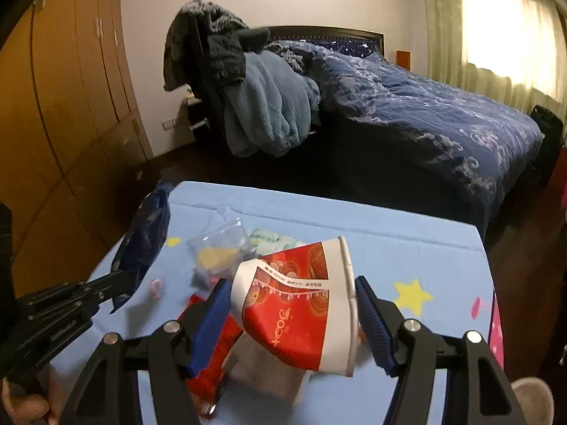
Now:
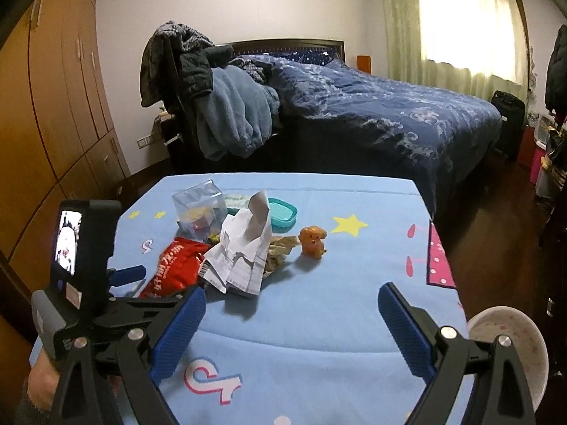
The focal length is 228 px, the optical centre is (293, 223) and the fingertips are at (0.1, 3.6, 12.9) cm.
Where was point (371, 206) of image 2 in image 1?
[435, 265]
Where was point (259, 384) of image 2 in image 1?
out of view
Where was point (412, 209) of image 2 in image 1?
[478, 274]
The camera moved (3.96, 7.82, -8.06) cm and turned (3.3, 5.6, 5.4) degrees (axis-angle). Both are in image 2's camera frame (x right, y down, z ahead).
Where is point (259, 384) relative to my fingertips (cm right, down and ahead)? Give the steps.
In image 1: out of view, so can't triangulate
Depth ≈ 15.3 cm
Right of the camera ≈ -2.8 cm
Down from the camera ≈ 13.4 cm
Offset = (right, down, depth) − fingertips = (-2.8, 13.4, 15.3) − (0.1, 3.6, 12.9) = (-2.9, 9.8, 2.4) cm
Would closing now pinch that exact spot? no
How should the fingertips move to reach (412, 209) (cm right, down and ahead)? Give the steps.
In image 1: (478, 274)
Lens distortion: too large to triangulate
Depth ≈ 31.7 cm
Right of the camera ≈ 18.5 cm
Down from the camera ≈ -2.1 cm
Offset = (right, down, depth) − fingertips = (18.5, -2.1, 31.7) − (0.1, 3.6, 12.9) = (18.4, -5.7, 18.8) cm
Would closing now pinch that exact spot? no
